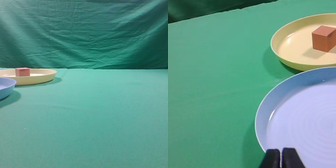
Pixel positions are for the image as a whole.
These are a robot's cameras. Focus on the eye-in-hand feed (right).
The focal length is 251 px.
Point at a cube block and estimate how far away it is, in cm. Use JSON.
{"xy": [324, 38], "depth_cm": 44.3}
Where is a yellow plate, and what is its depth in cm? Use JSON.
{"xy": [287, 47], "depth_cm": 48.9}
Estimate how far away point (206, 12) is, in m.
0.787
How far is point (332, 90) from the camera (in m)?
0.364
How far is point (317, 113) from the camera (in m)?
0.336
